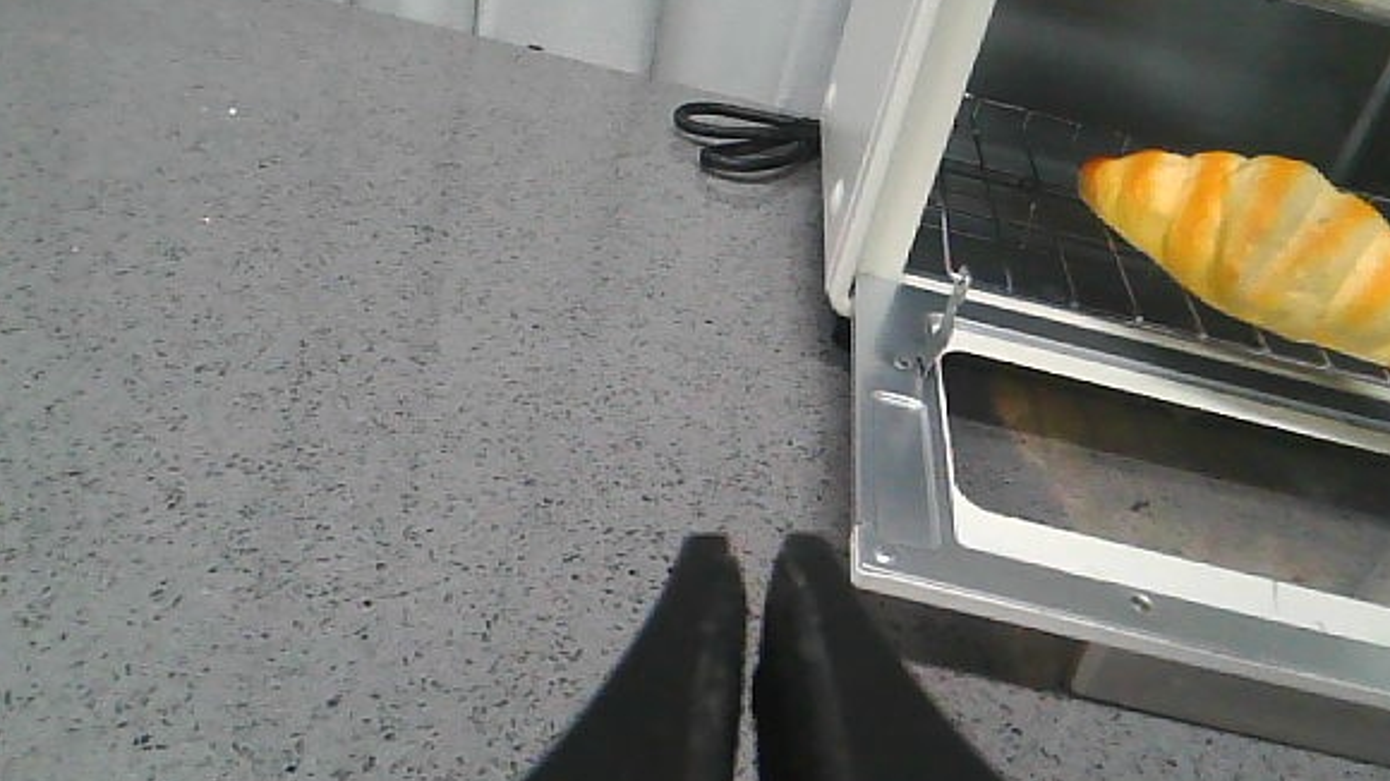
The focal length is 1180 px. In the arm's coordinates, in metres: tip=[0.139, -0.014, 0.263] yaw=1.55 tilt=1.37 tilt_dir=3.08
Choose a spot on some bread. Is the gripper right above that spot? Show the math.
Bread: pixel (1256, 235)
Going straight down, the gripper lands: below the picture
Error right in the picture ≈ 0.194 m
Error up in the picture ≈ 0.273 m
Picture right, in the arm's axes = (cos(yaw), sin(yaw)) = (cos(1.55), sin(1.55)) = (0.021, 1.000)
Picture up, in the arm's axes = (-sin(yaw), cos(yaw)) = (-1.000, 0.021)
Move = error right × picture right + error up × picture up = 0.194 × (0.021, 1.000) + 0.273 × (-1.000, 0.021) = (-0.269, 0.200) m
New position = tip + move = (0.139, -0.014) + (-0.269, 0.200) = (-0.130, 0.186) m
Length of the move = √((-0.269)² + 0.200²) = 0.335 m
Lined up (within 0.02 m)? 0.335 ≥ 0.02, so no
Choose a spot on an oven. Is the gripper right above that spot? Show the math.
Oven: pixel (1264, 525)
Going straight down, the gripper lands: below the picture
Error right in the picture ≈ 0.238 m
Error up in the picture ≈ 0.247 m
Picture right, in the arm's axes = (cos(yaw), sin(yaw)) = (cos(1.55), sin(1.55)) = (0.021, 1.000)
Picture up, in the arm's axes = (-sin(yaw), cos(yaw)) = (-1.000, 0.021)
Move = error right × picture right + error up × picture up = 0.238 × (0.021, 1.000) + 0.247 × (-1.000, 0.021) = (-0.242, 0.243) m
New position = tip + move = (0.139, -0.014) + (-0.242, 0.243) = (-0.103, 0.229) m
Length of the move = √((-0.242)² + 0.243²) = 0.343 m
Lined up (within 0.02 m)? 0.343 ≥ 0.02, so no
